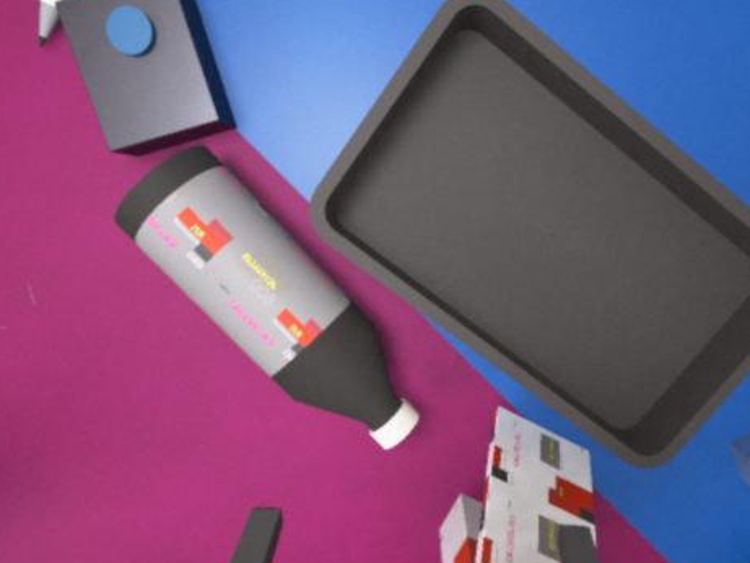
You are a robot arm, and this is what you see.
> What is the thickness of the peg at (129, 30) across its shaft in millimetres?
23 mm
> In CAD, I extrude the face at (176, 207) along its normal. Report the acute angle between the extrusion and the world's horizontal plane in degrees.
78 deg
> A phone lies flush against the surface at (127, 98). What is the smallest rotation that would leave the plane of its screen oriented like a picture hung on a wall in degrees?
90 deg
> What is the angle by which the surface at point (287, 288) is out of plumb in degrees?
57 deg
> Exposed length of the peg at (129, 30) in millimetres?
6 mm
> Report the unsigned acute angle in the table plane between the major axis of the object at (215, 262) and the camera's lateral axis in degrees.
47 deg
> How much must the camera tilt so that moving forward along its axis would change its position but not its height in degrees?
81 deg
